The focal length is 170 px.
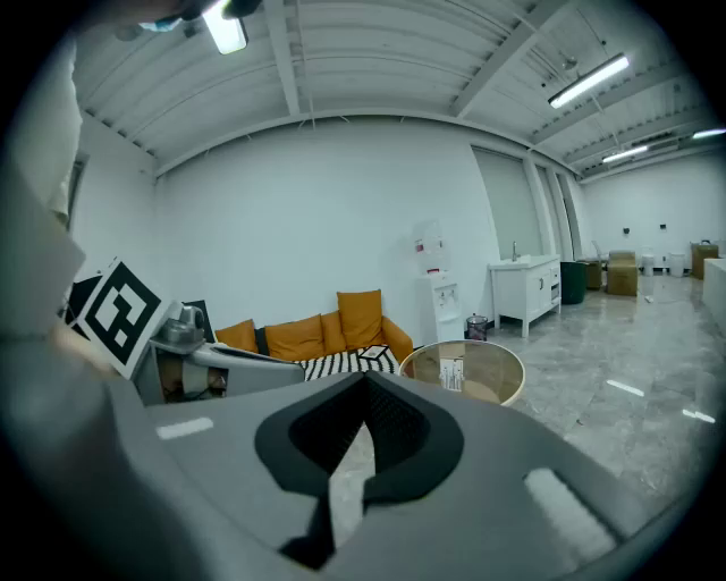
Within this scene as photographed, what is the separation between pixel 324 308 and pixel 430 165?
187.2 centimetres

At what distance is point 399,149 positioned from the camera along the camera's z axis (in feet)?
5.012

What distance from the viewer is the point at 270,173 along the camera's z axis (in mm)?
1385

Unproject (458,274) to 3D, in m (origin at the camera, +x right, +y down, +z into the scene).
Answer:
(0.979, -0.144, 1.661)

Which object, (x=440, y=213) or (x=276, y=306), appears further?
(x=440, y=213)

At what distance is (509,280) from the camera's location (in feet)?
4.879

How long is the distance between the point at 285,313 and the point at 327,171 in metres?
1.412

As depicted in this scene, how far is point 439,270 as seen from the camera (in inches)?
55.16

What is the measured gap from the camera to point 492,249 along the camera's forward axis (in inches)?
67.84

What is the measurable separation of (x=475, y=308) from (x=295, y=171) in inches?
93.54

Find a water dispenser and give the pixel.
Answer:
(433, 294)

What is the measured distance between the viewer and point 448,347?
0.971 m

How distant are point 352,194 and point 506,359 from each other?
1709 mm

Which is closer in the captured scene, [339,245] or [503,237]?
[339,245]

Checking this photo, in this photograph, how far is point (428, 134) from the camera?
1551mm

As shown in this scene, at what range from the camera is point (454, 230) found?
163.8 centimetres

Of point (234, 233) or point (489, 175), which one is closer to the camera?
point (234, 233)

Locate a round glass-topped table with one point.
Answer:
(512, 367)

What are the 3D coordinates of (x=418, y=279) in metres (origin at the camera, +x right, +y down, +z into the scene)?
(0.481, -0.074, 1.525)
